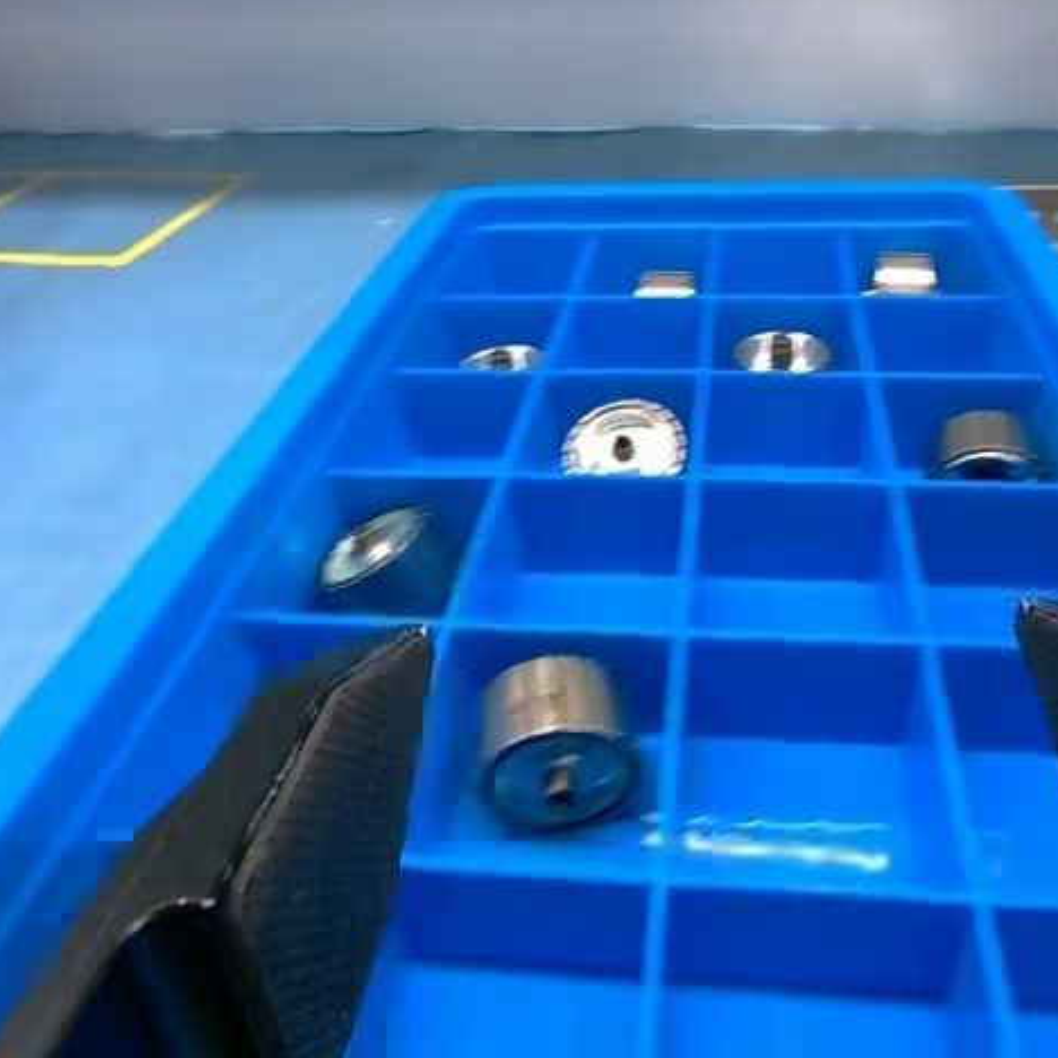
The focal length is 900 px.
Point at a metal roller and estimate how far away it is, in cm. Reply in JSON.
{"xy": [561, 765], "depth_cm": 19.0}
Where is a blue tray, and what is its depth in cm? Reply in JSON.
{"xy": [869, 898], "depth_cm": 15.1}
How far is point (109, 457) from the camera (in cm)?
37.6
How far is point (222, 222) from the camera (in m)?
0.598
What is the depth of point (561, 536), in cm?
25.8
